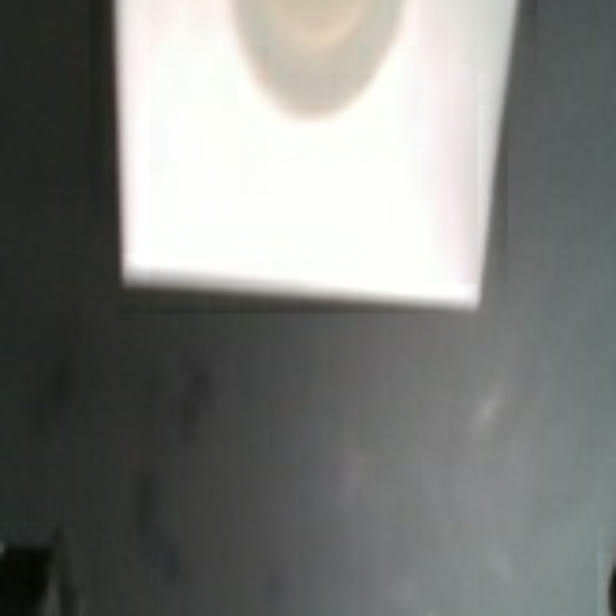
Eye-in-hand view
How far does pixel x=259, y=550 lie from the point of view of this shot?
0.183 meters

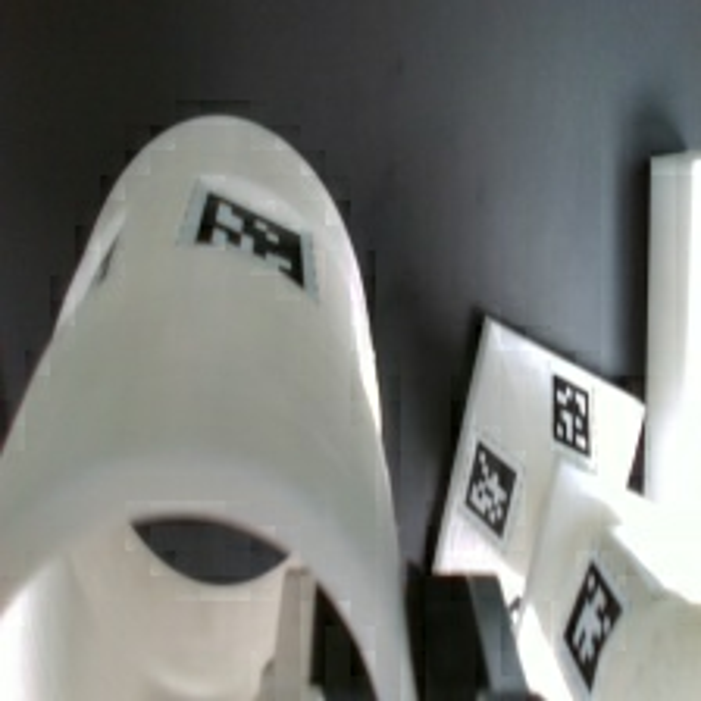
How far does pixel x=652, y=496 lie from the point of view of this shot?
0.258 meters

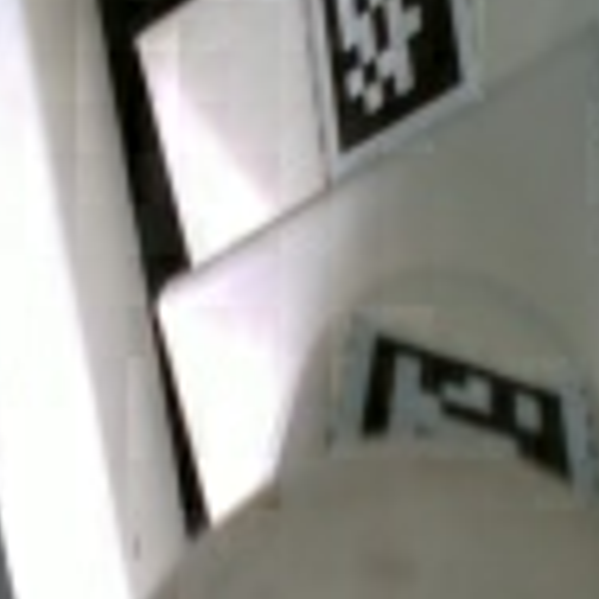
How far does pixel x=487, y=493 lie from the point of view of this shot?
0.064 meters

